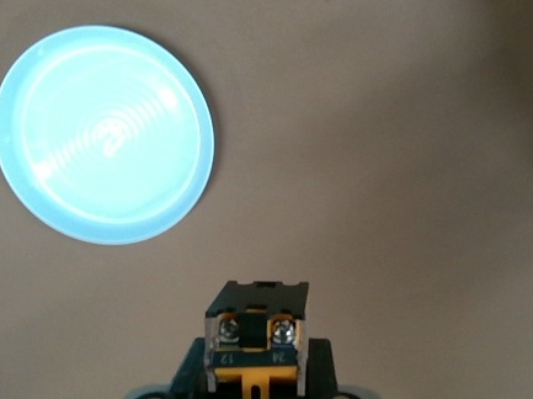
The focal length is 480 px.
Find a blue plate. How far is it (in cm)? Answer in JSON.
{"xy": [104, 134], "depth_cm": 41.7}
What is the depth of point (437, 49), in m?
0.422
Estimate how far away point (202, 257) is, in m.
0.457
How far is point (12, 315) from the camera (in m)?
0.459
